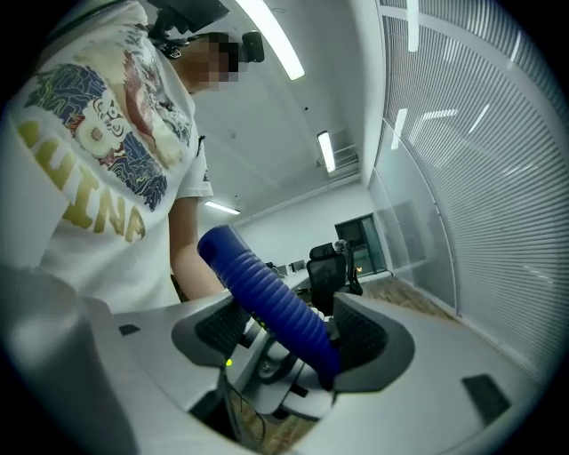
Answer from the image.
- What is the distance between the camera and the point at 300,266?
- 3724 millimetres
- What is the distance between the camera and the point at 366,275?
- 3655 millimetres
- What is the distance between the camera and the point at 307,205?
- 4458 millimetres
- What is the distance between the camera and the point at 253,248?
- 5078 millimetres
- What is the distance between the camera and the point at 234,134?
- 2418 millimetres
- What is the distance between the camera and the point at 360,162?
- 3095 millimetres
